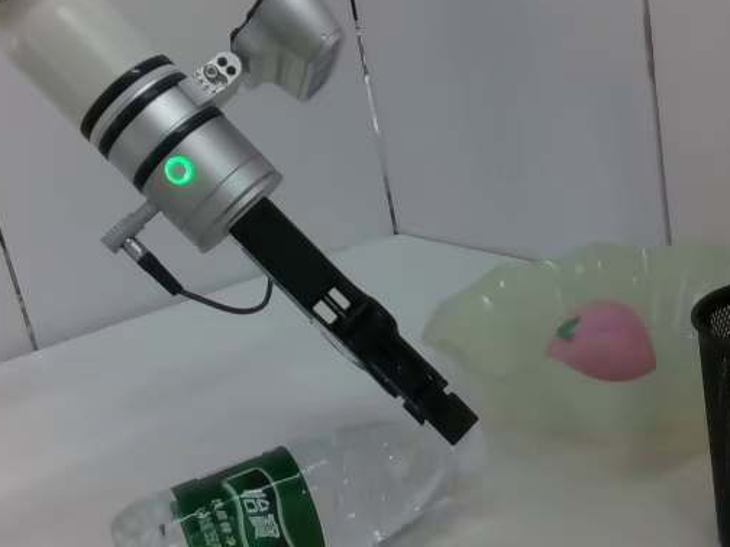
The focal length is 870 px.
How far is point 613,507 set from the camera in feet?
1.38

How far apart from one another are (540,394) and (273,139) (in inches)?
20.38

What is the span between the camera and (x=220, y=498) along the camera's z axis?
1.252 ft

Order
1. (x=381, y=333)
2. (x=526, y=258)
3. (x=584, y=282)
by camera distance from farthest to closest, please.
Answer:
(x=526, y=258) > (x=584, y=282) > (x=381, y=333)

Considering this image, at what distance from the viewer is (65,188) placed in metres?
0.83

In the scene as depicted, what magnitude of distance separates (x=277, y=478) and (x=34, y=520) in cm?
20.5

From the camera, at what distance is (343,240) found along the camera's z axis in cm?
98.7

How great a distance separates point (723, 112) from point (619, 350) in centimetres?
19.9

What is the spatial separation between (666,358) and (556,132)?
25.5 centimetres

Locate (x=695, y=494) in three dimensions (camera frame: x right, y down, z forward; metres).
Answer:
(0.156, 0.104, 0.417)

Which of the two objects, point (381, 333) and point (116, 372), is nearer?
point (381, 333)

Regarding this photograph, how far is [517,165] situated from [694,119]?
0.672ft

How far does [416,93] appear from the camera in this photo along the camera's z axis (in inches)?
34.96

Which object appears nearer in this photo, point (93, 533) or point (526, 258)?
point (93, 533)

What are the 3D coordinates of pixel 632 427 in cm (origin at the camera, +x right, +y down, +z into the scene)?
(14.4, 8.3, 47.3)

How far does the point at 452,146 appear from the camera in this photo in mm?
867

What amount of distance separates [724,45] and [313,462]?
1.264ft

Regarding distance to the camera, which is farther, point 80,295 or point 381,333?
point 80,295

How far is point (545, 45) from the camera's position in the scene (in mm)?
710

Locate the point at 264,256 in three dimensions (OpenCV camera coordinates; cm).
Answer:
(-4.4, -0.7, 38.7)

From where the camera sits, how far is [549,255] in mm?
795

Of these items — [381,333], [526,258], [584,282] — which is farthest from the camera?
[526,258]

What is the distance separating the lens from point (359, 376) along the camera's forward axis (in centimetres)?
62.9
